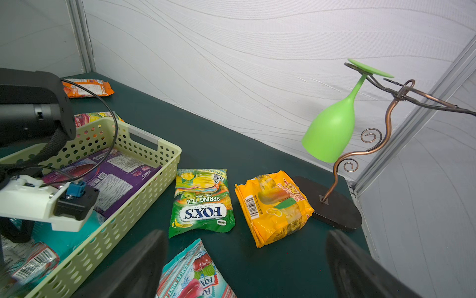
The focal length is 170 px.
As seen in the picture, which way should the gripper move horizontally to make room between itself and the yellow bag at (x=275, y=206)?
left
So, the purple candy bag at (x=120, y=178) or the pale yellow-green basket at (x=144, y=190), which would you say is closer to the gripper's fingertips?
the pale yellow-green basket
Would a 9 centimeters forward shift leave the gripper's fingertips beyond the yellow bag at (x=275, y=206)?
no
